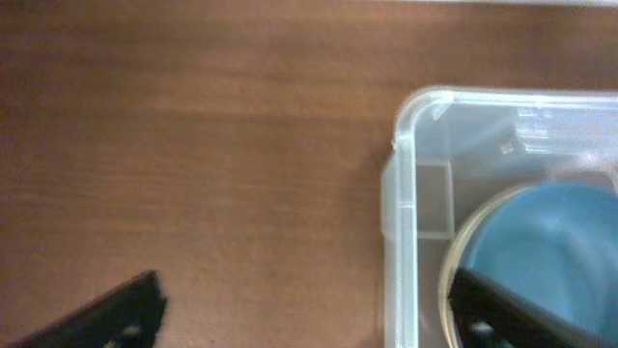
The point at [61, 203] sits 32.8 centimeters from the camera.
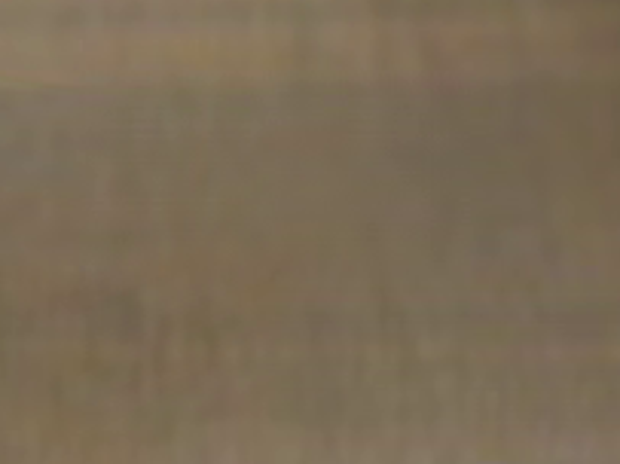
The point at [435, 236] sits 45.9 centimeters from the camera.
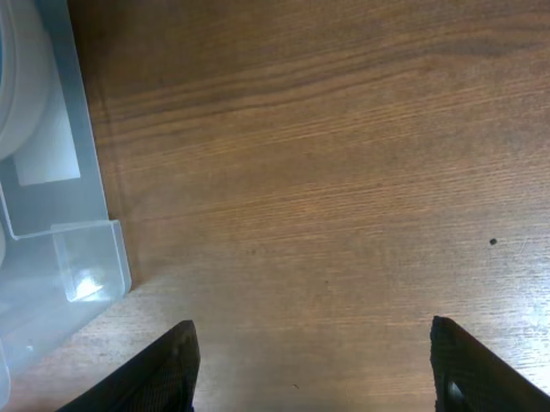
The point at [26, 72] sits 28.3 centimeters from the camera.
